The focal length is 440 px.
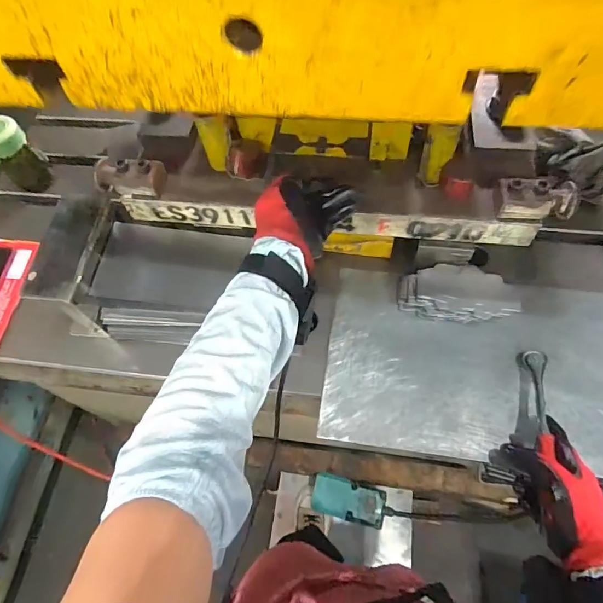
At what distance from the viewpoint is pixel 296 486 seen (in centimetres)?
132.4

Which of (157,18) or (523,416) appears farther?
(523,416)

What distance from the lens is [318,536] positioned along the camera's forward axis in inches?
46.71

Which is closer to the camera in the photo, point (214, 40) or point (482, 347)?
point (214, 40)

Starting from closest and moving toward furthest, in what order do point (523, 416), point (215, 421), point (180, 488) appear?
point (180, 488) < point (215, 421) < point (523, 416)

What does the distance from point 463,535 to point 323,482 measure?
0.458 meters

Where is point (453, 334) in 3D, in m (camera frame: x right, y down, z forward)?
(0.224, 0.047, 0.637)

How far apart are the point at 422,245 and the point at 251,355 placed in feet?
1.168

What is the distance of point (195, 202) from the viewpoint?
2.091ft

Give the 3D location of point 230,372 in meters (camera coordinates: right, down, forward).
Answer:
(-0.055, 0.056, 0.344)

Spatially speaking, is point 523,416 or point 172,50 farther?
point 523,416

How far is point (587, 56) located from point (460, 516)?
1.263 metres

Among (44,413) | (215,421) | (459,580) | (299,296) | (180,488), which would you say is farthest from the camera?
(44,413)

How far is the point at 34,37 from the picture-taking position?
0.886 feet

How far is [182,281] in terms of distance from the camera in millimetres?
666

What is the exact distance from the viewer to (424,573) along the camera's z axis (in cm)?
132.1

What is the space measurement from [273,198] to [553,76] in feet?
0.855

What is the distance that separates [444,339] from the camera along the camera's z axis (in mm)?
635

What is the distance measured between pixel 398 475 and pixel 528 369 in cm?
80.2

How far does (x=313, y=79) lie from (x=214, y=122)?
34.4 centimetres

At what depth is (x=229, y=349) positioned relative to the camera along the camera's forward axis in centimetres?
35.4

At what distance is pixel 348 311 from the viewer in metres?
0.658

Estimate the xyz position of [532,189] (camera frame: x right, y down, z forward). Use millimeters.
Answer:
(282, -137, 521)
